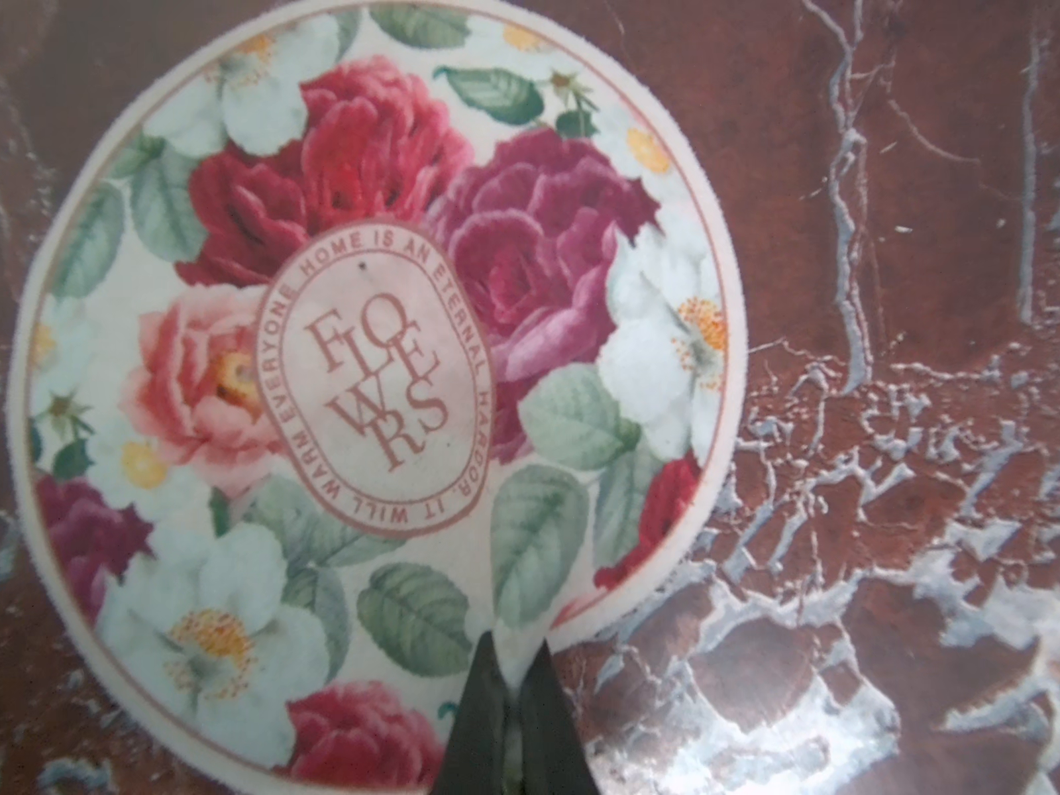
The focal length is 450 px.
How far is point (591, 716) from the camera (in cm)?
9.8
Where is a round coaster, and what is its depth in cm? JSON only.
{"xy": [372, 384], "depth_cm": 10.1}
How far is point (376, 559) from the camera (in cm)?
9.9
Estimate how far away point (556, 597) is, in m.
0.097
